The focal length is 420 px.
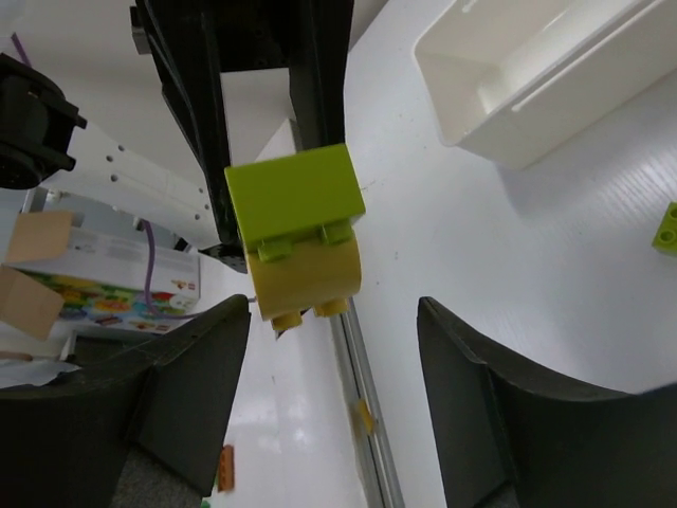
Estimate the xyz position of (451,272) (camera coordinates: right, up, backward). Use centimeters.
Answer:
(10.3, -2.1, -41.5)

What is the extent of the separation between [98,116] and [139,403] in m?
0.778

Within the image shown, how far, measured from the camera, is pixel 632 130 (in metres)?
0.316

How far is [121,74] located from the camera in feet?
2.138

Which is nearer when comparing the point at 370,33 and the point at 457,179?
the point at 457,179

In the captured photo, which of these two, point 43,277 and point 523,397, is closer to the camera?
point 523,397

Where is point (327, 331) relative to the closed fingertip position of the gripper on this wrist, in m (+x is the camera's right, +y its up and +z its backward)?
(-0.021, -0.086, -0.391)

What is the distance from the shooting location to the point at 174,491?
0.287 ft

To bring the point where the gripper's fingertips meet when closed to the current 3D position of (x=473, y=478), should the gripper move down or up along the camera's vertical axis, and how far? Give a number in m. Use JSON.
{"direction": "down", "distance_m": 0.026}

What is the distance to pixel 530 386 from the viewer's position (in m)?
0.069

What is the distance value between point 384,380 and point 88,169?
358 mm

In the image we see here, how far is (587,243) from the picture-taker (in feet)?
1.053

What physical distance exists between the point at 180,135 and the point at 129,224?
258 millimetres

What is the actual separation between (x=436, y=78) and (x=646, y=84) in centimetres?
16.7

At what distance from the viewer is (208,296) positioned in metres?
0.872

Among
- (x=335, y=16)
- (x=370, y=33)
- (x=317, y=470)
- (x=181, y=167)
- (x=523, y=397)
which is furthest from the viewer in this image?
(x=181, y=167)

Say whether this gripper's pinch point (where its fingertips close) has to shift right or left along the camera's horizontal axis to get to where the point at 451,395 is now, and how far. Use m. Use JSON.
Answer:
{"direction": "right", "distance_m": 0.031}

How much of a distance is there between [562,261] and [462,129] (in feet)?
0.464

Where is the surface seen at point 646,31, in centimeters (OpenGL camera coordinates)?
(19.3, 14.2, -26.5)

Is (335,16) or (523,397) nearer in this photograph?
(523,397)

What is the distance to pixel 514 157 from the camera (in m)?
0.358

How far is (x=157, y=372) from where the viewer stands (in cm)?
8.0

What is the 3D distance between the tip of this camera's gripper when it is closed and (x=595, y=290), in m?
0.249

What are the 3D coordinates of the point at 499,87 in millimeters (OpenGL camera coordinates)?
(155, 167, -421)

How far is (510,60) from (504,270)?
0.218 meters

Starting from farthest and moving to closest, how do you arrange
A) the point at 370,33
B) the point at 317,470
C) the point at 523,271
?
the point at 370,33
the point at 317,470
the point at 523,271

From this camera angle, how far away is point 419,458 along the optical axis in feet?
1.277
